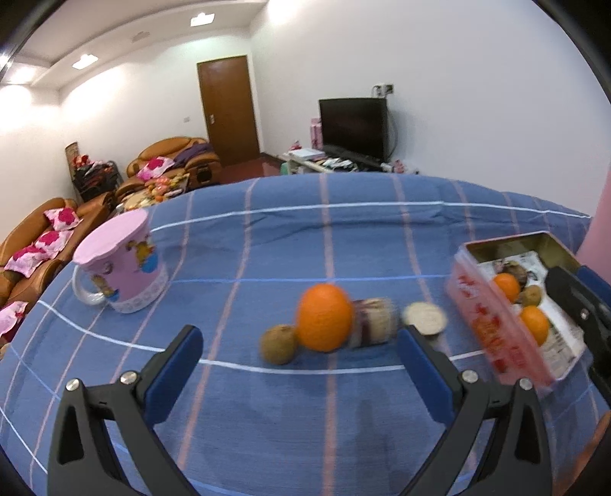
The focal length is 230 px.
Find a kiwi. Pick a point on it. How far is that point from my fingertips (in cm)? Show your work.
Where the fingertips would meet: pixel (298, 321), depth ≈ 13.1 cm
Kiwi: pixel (278, 343), depth ≈ 14.5 cm
Forward = object depth − fingertip depth = 14.5 − 13.1 = 1.4 cm
Right of the fingertips ≈ -1.3 cm
Down from the fingertips ≈ 1.9 cm
Straight-line distance = √(forward² + right² + down²) = √(1.4² + (-1.3)² + 1.9²) = 2.7 cm
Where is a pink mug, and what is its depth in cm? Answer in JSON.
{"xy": [122, 263], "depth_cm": 17.5}
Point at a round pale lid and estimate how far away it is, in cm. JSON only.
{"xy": [425, 318], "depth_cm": 14.0}
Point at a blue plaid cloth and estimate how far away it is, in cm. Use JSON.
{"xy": [267, 236], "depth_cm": 26.0}
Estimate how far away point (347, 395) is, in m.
0.13
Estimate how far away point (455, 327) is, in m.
0.16
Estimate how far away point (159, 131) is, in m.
2.97
